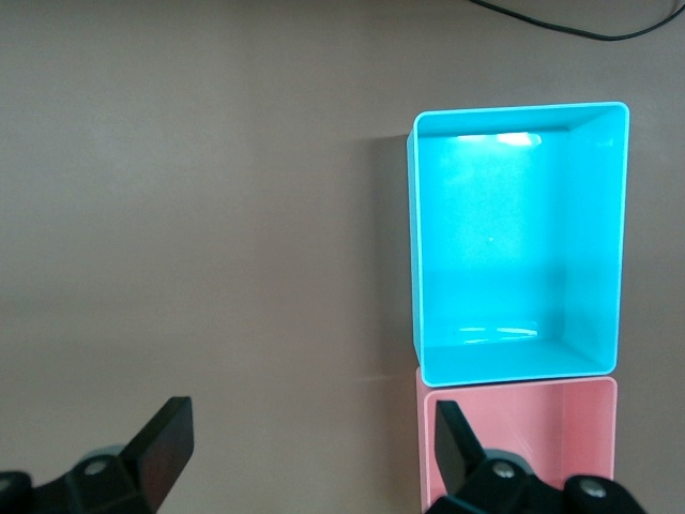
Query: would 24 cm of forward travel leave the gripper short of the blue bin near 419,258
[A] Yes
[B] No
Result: [A] Yes
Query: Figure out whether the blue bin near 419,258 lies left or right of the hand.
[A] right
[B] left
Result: [A] right
